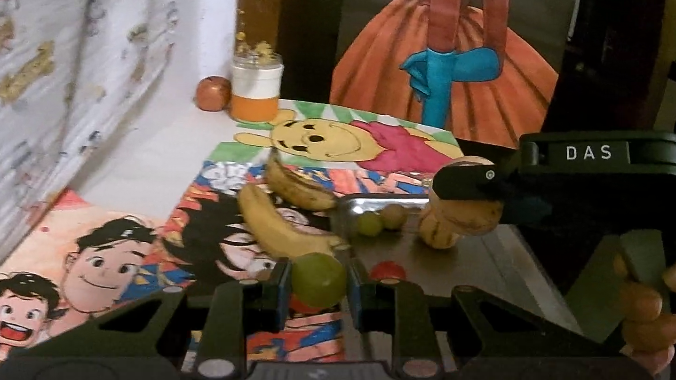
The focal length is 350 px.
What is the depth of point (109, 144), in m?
0.383
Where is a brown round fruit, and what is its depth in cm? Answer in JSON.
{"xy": [214, 91], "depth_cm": 55.8}
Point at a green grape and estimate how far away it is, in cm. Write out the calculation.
Location: (319, 275)
Endpoints: (319, 253), (319, 309)
Size in pixels = 309 - 253 = 56 px
Actual size ≈ 2.3 cm
Distance from the camera = focal length × actual size / size in pixels = 350 × 2.3 / 56 = 14.4 cm
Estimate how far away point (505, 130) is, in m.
0.842
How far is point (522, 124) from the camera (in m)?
0.828
